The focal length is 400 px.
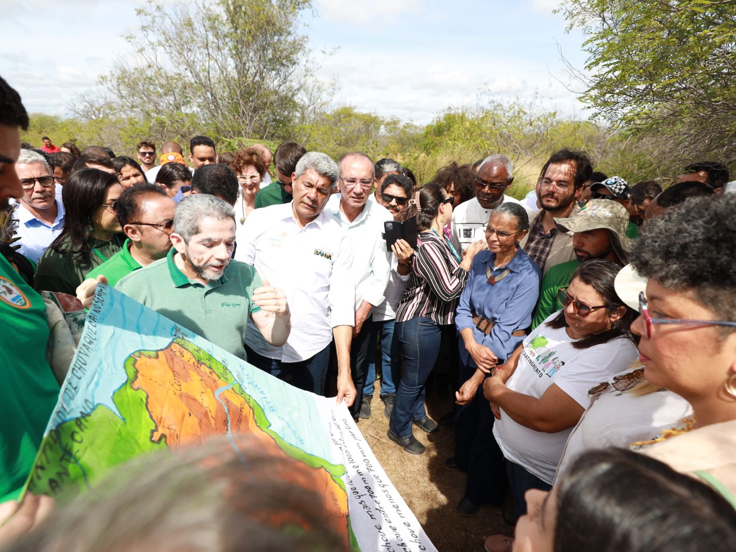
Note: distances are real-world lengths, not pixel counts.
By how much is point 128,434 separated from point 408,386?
8.75 ft

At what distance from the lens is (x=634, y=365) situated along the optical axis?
5.21 feet

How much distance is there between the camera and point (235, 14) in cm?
1575

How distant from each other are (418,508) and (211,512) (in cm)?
288

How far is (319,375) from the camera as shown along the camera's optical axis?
3.09m

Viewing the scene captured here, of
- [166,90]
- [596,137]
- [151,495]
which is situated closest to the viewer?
[151,495]

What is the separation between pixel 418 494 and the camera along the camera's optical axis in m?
3.18

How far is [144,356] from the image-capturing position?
1.29 meters

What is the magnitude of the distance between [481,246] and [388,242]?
2.69 feet

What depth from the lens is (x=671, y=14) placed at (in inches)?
208

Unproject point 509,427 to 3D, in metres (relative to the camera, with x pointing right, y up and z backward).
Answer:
(0.78, -0.83, -2.20)

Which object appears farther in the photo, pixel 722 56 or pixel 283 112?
pixel 283 112

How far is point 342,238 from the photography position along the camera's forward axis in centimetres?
296

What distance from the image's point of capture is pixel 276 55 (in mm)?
16677

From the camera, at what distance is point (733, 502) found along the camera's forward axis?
82cm

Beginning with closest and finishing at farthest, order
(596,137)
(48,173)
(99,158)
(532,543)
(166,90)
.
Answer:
(532,543) < (48,173) < (99,158) < (596,137) < (166,90)

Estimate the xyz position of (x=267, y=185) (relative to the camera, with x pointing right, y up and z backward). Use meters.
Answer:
(-1.38, 1.24, -5.50)

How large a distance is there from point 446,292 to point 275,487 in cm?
247

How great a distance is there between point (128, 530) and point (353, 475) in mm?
1104

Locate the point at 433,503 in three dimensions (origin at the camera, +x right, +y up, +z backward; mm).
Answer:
(509, -1768, -3111)

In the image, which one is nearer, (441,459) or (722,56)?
(441,459)

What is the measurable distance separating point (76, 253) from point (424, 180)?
12.3m

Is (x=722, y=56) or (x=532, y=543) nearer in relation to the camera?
(x=532, y=543)
